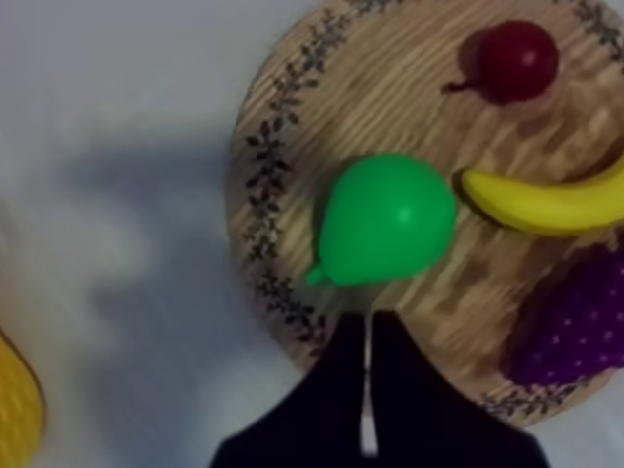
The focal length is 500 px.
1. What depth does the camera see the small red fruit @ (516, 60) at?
0.262 metres
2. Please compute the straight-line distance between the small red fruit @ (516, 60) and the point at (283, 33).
0.146 metres
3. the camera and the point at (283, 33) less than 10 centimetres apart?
No
